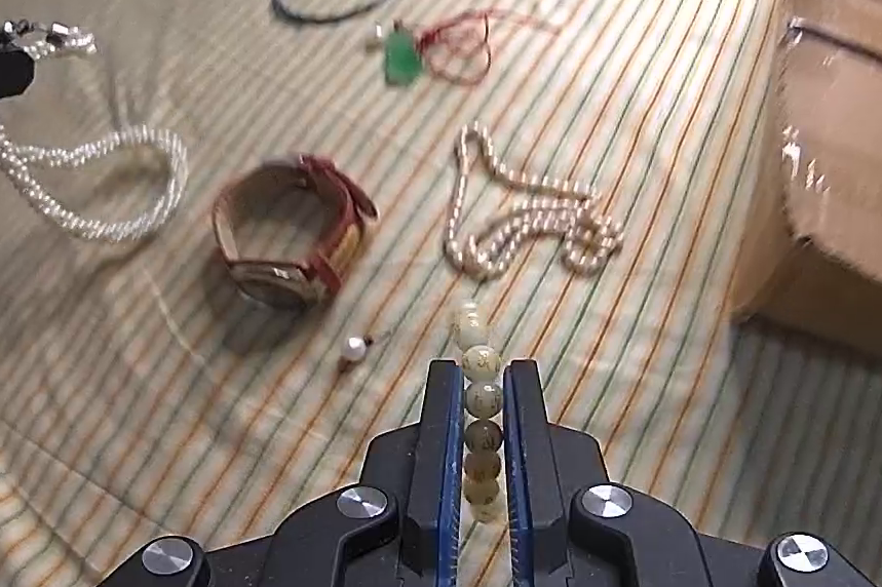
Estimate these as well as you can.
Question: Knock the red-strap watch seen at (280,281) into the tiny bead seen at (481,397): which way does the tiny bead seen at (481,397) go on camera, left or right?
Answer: right

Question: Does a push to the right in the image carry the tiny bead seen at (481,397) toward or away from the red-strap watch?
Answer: away from

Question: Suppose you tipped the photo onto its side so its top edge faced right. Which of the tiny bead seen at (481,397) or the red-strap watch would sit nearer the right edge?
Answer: the red-strap watch

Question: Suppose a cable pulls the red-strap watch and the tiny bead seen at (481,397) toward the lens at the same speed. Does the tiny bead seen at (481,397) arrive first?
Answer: yes

